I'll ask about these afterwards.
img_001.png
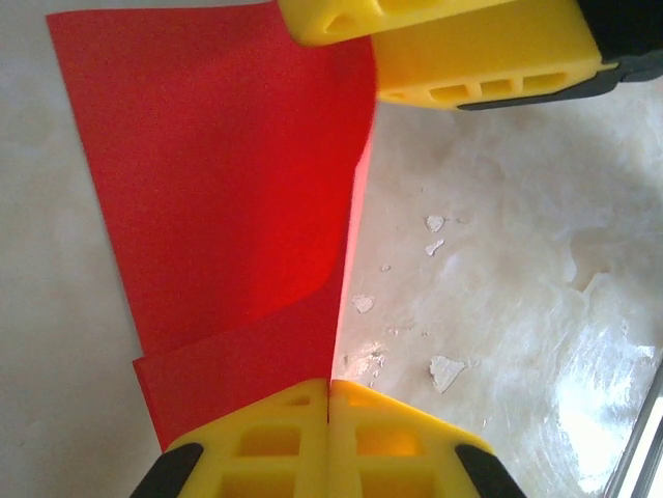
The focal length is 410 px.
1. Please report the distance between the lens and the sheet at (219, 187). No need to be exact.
0.12m
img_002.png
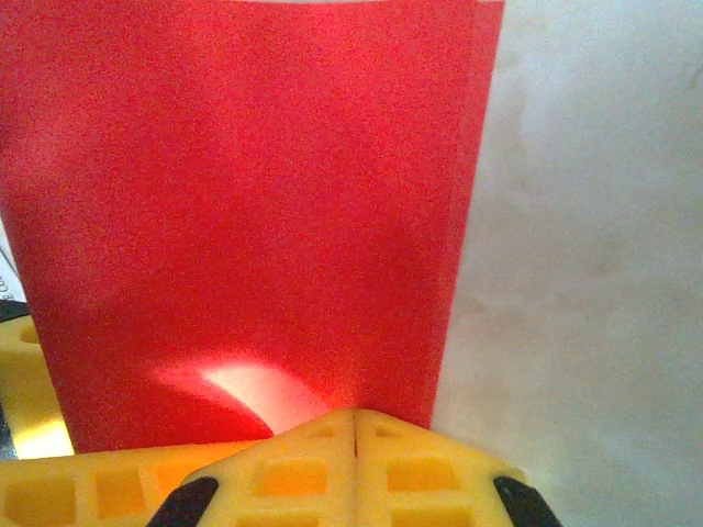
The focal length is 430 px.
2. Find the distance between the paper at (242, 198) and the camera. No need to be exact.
0.08m
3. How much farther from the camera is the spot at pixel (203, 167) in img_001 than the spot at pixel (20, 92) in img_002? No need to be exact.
0.05m
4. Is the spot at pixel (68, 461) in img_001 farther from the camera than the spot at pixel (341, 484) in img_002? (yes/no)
yes
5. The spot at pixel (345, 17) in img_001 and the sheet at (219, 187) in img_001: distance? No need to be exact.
0.06m
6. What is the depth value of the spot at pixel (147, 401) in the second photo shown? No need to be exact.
0.10m
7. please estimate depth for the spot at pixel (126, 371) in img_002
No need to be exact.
0.09m
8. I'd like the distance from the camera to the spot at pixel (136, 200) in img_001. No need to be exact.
0.11m
